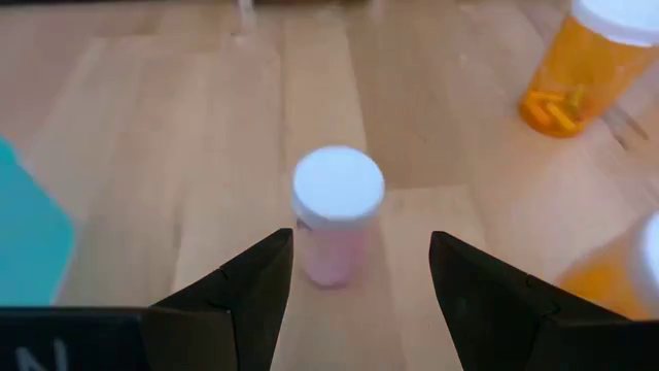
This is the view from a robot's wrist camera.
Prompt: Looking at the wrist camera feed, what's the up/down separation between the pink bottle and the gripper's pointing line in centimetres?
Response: 1.5 cm up

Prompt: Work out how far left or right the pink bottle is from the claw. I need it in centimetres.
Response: 0.9 cm left

